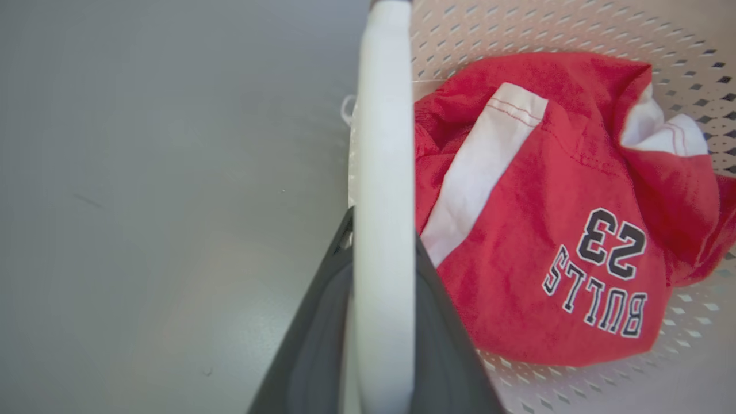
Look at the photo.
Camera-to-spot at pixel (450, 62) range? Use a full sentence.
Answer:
Seen from the camera, the spot at pixel (450, 62) lies at a depth of 15.1 centimeters.
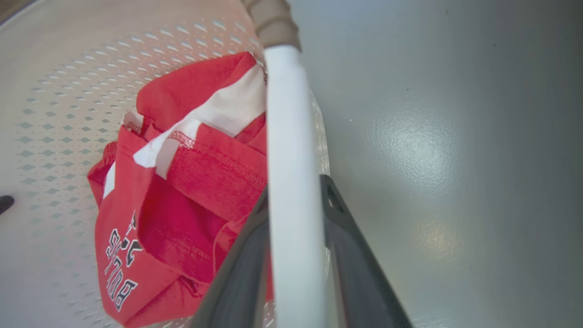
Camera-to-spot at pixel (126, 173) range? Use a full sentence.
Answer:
Seen from the camera, the spot at pixel (126, 173) lies at a depth of 15.4 centimeters.
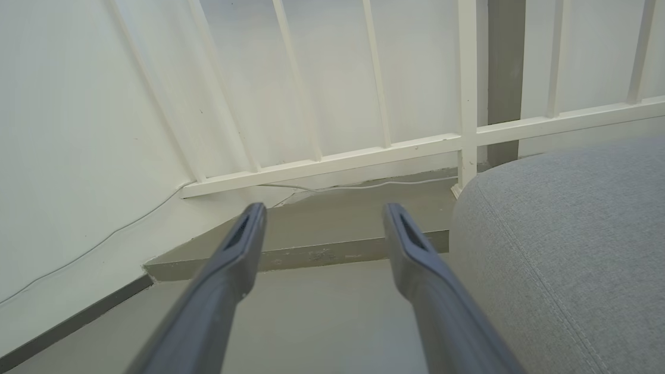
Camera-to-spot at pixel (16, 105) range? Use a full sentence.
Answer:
Seen from the camera, the spot at pixel (16, 105) lies at a depth of 59.1 centimeters.
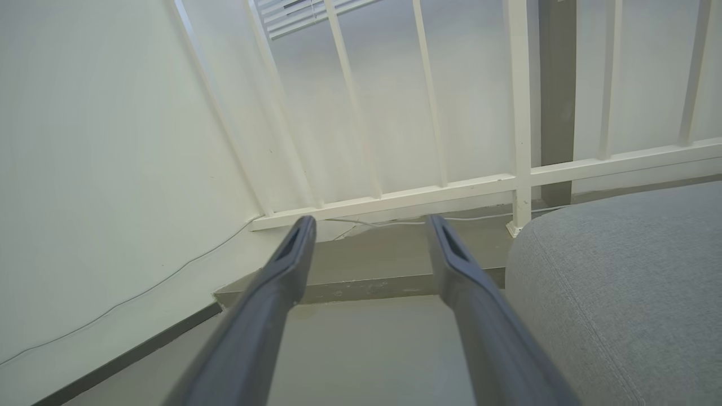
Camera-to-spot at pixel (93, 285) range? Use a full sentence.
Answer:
Seen from the camera, the spot at pixel (93, 285) lies at a depth of 71.9 centimeters.
